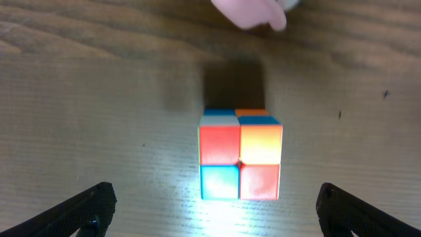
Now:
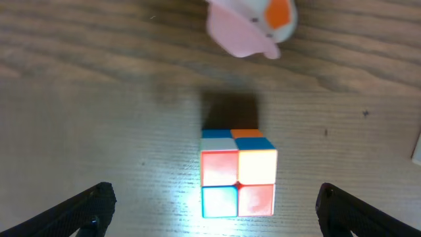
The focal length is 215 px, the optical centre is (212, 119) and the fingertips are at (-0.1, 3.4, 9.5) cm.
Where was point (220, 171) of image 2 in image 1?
[220, 149]
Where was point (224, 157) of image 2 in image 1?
[225, 133]
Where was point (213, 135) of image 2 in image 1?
[215, 113]
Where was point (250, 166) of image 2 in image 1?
[254, 144]
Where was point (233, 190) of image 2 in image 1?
[234, 170]
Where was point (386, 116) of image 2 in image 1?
[408, 98]
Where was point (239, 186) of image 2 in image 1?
[241, 166]
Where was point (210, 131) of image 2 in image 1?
[213, 110]
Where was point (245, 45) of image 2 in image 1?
[250, 12]
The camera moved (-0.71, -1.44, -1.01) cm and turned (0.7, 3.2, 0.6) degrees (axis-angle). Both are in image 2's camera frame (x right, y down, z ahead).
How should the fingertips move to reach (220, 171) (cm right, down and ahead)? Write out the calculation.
In image 1: (220, 149)
Lens distortion: small
Corrected for the turn = (220, 149) rotated by (-0.7, -3.2, -0.6) degrees = (208, 152)
Disparity in y = 152 - 171 = -19 px
Pixels from centre = 152 - 119 = 33 px
Depth = (focal length × move down - pixels from centre × move ahead) / disparity = (215 × (-1.44) - 33 × (-1.01)) / (-19) = (-309.6 - (-33.33)) / (-19) = -276.27 / (-19) = 14.5 cm
Right of the camera = (x - centre x) × depth / focal length = (220 - 212) × 14.5 / 215 = 0.5 cm
Down from the camera = (y - centre y) × depth / focal length = (171 - 119) × 14.5 / 215 = 3.5 cm
From the fingertips = (right, down, depth) - fingertips = (0.5, 3.5, 14.5) - (-0.1, 3.4, 9.5) = (0.6, 0.1, 5.0) cm
Would the fingertips close on that exact spot? no
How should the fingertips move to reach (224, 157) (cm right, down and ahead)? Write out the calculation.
In image 1: (225, 133)
Lens distortion: small
Corrected for the turn = (225, 133) rotated by (-0.7, -3.2, -0.6) degrees = (213, 136)
Disparity in y = 136 - 157 = -21 px
Pixels from centre = 136 - 119 = 17 px
Depth = (focal length × move down - pixels from centre × move ahead) / disparity = (215 × (-1.44) - 17 × (-1.01)) / (-21) = (-309.6 - (-17.17)) / (-21) = -292.43 / (-21) = 13.9 cm
Right of the camera = (x - centre x) × depth / focal length = (224 - 212) × 13.9 / 215 = 0.8 cm
Down from the camera = (y - centre y) × depth / focal length = (157 - 119) × 13.9 / 215 = 2.5 cm
From the fingertips = (right, down, depth) - fingertips = (0.8, 2.5, 13.9) - (-0.1, 3.4, 9.5) = (0.9, -0.9, 4.4) cm
Would the fingertips close on that exact spot? no
